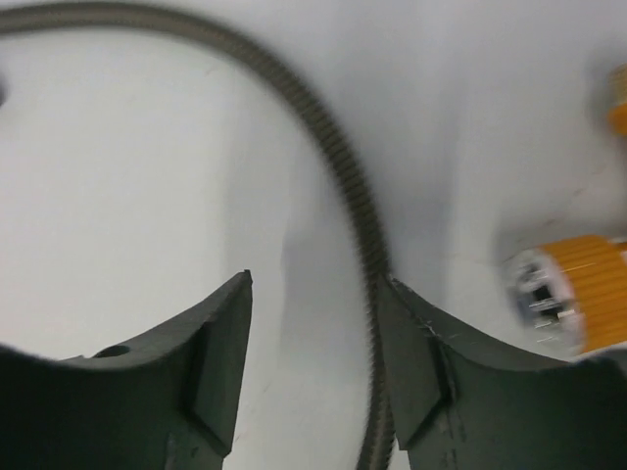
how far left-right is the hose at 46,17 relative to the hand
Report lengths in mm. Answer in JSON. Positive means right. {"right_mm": -150}
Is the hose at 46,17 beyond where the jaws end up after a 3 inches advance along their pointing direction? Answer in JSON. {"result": true}
